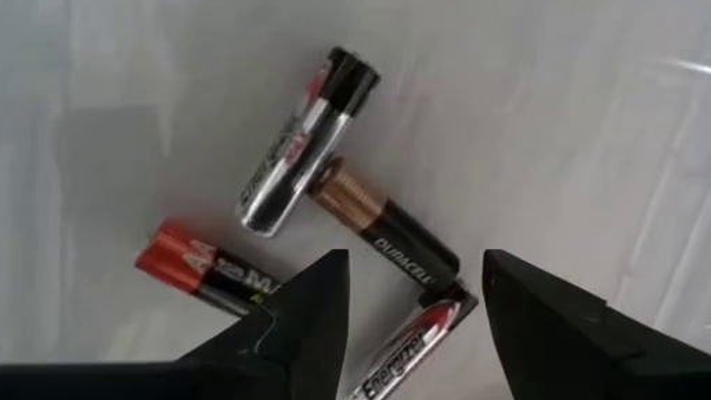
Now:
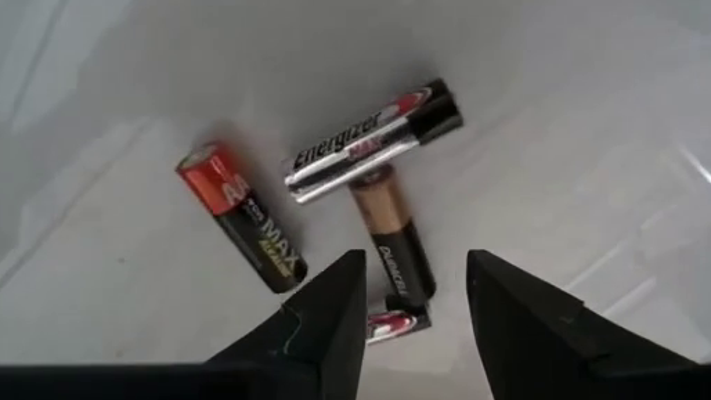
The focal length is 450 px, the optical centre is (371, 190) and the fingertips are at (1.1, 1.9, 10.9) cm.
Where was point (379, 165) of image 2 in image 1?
[327, 160]
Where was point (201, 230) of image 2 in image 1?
[188, 311]
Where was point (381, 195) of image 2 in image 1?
[342, 187]
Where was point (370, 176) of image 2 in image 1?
[322, 175]
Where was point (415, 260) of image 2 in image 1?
[422, 240]
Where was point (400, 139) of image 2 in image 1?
[332, 123]
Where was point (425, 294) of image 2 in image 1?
[451, 268]
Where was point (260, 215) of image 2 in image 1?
[239, 270]
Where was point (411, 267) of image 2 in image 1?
[422, 248]
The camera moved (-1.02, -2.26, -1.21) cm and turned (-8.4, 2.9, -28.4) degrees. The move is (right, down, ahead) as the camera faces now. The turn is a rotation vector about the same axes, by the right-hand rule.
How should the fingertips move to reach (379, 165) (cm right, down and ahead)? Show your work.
In image 1: (327, 160)
Lens distortion: small
With the camera's turn undone = (327, 160) rotated by (8.4, -2.9, 28.4) degrees = (340, 71)
Parallax in y = 71 − 165 = -94 px
Pixels from centre = 71 − 190 = -119 px
Depth = (focal length × move down − pixels from centre × move ahead) / parallax = (450 × (-2.26) − (-119) × (-1.21)) / (-94) = (-1017 − 143.99) / (-94) = -1160.99 / (-94) = 12.4 cm
Right of the camera = (x − centre x) × depth / focal length = (379 − 371) × 12.4 / 450 = 0.2 cm
Down from the camera = (y − centre y) × depth / focal length = (165 − 190) × 12.4 / 450 = -0.7 cm
Offset = (right, down, depth) − fingertips = (0.2, -0.7, 12.4) − (1.1, 1.9, 10.9) = (-0.9, -2.6, 1.5) cm
Would closing now pinch that exact spot? no
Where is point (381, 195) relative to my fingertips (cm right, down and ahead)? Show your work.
In image 1: (342, 187)
Lens distortion: small
With the camera's turn undone = (342, 187) rotated by (8.4, -2.9, 28.4) degrees = (341, 104)
Parallax in y = 104 − 195 = -91 px
Pixels from centre = 104 − 190 = -86 px
Depth = (focal length × move down − pixels from centre × move ahead) / parallax = (450 × (-2.26) − (-86) × (-1.21)) / (-91) = (-1017 − 104.06) / (-91) = -1121.06 / (-91) = 12.3 cm
Right of the camera = (x − centre x) × depth / focal length = (381 − 371) × 12.3 / 450 = 0.3 cm
Down from the camera = (y − centre y) × depth / focal length = (195 − 190) × 12.3 / 450 = 0.1 cm
Offset = (right, down, depth) − fingertips = (0.3, 0.1, 12.3) − (1.1, 1.9, 10.9) = (-0.8, -1.8, 1.4) cm
Would closing now pinch that exact spot? no
